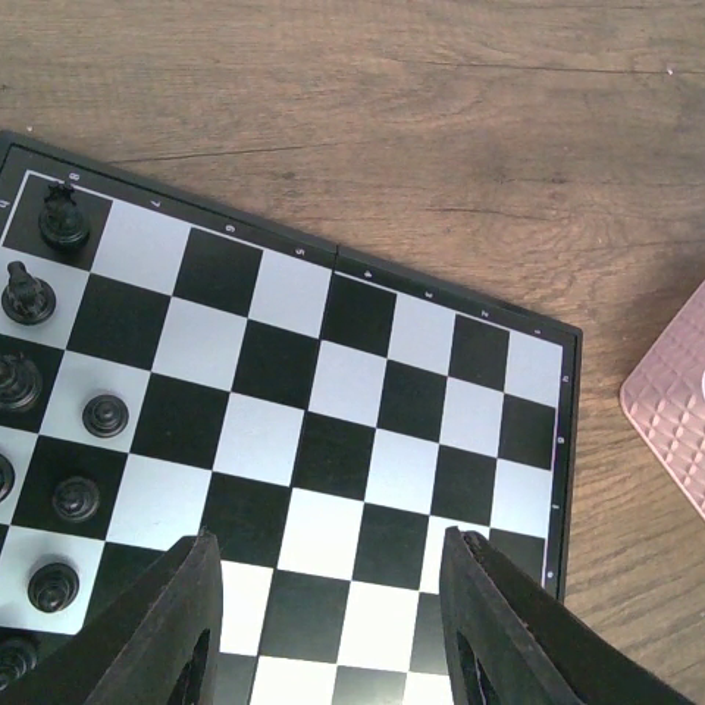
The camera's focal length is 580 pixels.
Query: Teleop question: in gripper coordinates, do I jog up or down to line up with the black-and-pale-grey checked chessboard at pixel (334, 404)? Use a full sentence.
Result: For pointing at the black-and-pale-grey checked chessboard at pixel (334, 404), the required vertical shift in the end effector's frame is down.
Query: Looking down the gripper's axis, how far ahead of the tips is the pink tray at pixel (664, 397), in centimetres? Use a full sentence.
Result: Measured along the approach axis, the fingertips are short of the pink tray at pixel (664, 397) by 18.7 cm.
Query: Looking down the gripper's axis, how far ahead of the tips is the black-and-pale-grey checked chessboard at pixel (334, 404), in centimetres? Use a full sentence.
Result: Measured along the approach axis, the fingertips are short of the black-and-pale-grey checked chessboard at pixel (334, 404) by 14.2 cm.
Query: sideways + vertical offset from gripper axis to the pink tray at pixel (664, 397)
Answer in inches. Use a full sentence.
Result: To line the gripper up with the pink tray at pixel (664, 397) in its own frame, it should move 6.8 in to the right and 2.8 in down.
